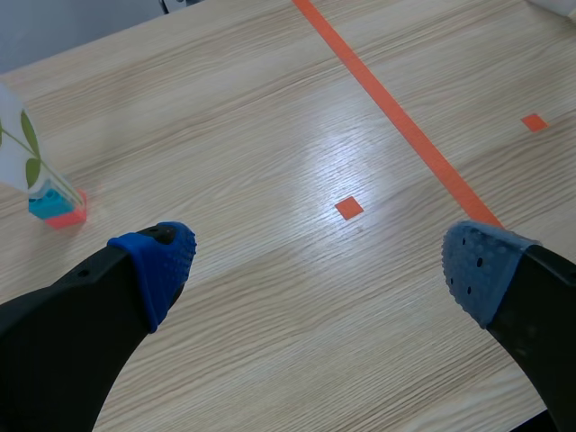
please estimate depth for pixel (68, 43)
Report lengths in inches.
27.5 in
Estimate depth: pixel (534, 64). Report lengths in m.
0.391 m
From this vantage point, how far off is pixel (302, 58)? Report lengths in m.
0.426 m
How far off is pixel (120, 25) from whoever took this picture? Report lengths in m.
0.731 m
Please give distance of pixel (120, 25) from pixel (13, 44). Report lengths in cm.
19.4 cm
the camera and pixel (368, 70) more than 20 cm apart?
yep
